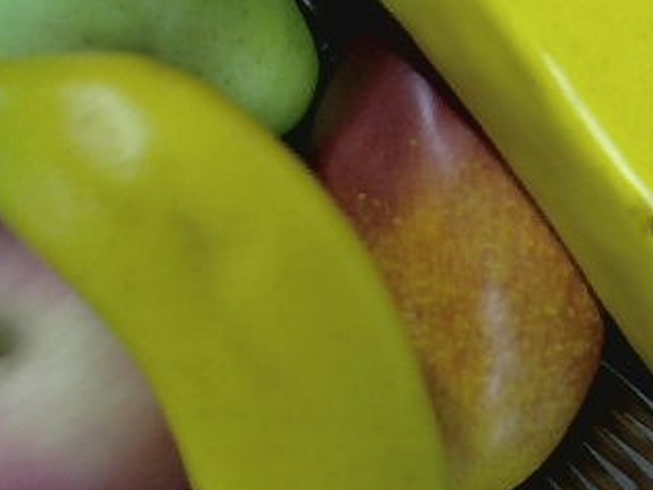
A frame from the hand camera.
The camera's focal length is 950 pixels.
- How much distance separates the camera from the spot at pixel column 336, row 132?
A: 9.3 centimeters
B: 42.9 centimeters
C: 20.0 centimeters
- C
- Quick sanity check: the spot at pixel column 204, row 336 more than 20 centimeters out from the camera?
A: Yes
B: No
- B
- In this image, is the spot at pixel column 52, row 138 over 9 centimeters away from the camera?
A: No
B: Yes
- B
- Need to know the nearer one: the spot at pixel column 571, row 169 or the spot at pixel column 295, row 134.
A: the spot at pixel column 295, row 134
B: the spot at pixel column 571, row 169
- B
- Tell me how far into the scene the spot at pixel column 526, row 266 sits, measured from the camera.
A: 9.5 centimeters
B: 4.9 centimeters
C: 18.3 centimeters
D: 2.5 centimeters
- C
- Along the viewing direction, how far away is the spot at pixel column 489, row 194?
A: 38.5 centimeters
B: 26.5 centimeters
C: 18.3 centimeters
- C
- Between the spot at pixel column 571, row 169 and the spot at pixel column 204, row 336, what's the distance?
A: 4.5 centimeters
B: 7.2 centimeters
- B
